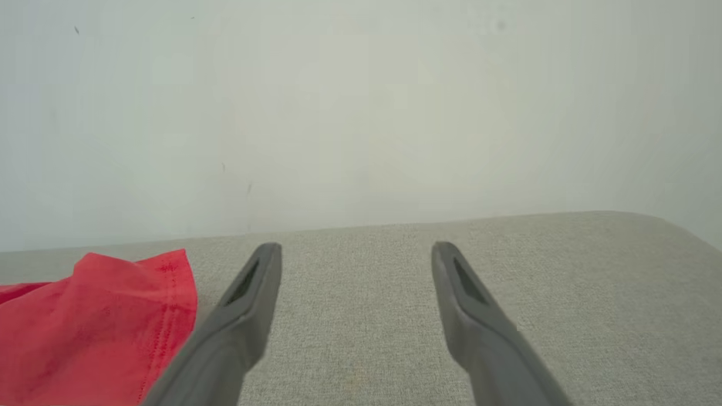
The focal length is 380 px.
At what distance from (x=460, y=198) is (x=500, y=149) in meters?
0.093

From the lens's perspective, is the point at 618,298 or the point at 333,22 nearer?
the point at 618,298

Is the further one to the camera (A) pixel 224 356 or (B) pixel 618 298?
(B) pixel 618 298

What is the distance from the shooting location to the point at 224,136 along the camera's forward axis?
54.8 centimetres

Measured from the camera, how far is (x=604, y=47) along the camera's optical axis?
493mm

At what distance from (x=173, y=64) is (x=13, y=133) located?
278 millimetres

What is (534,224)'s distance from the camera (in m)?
0.403

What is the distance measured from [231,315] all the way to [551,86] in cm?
55.1

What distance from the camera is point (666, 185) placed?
0.573 m

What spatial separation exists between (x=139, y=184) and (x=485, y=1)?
1.814 ft

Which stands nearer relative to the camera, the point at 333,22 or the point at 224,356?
the point at 224,356

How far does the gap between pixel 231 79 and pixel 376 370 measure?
1.417 feet

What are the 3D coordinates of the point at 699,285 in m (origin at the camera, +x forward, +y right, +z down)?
(0.296, 0.277, 0.068)

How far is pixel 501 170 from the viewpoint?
564mm

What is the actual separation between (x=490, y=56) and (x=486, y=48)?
13mm

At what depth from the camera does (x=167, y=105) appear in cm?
53.0

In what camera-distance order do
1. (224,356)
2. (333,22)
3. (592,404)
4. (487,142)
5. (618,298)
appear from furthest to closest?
(487,142) > (333,22) > (618,298) > (592,404) > (224,356)

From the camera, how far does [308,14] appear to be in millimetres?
482

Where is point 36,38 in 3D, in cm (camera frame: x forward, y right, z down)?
(49.5, -43.0, -21.8)

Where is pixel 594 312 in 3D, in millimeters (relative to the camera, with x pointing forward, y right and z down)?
(269, 170, 80)

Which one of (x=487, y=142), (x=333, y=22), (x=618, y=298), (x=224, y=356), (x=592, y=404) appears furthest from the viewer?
(x=487, y=142)

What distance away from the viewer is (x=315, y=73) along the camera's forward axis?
1.676 ft

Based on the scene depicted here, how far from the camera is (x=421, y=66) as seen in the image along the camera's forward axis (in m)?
0.506
